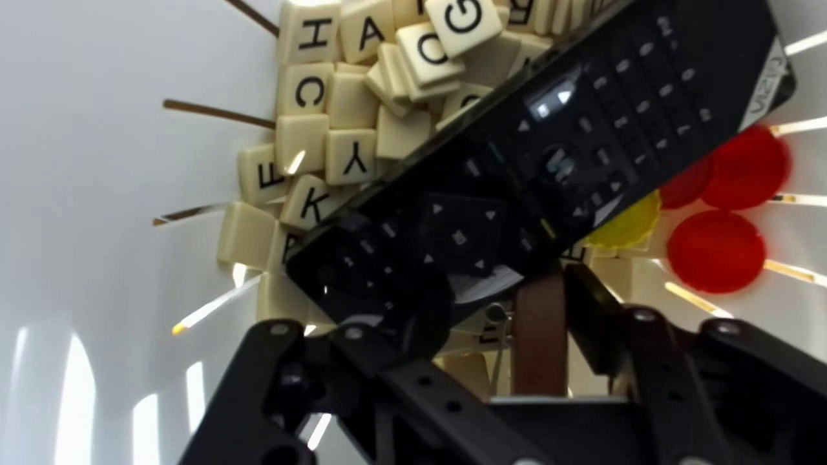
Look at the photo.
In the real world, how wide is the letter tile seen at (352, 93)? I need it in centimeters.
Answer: approx. 1.7 cm
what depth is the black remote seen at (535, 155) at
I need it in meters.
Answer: approx. 0.140 m
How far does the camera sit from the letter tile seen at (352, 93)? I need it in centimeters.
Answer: approx. 15.7 cm
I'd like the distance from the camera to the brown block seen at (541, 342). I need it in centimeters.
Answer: approx. 14.8 cm
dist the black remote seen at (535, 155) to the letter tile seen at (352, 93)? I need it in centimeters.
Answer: approx. 6.4 cm
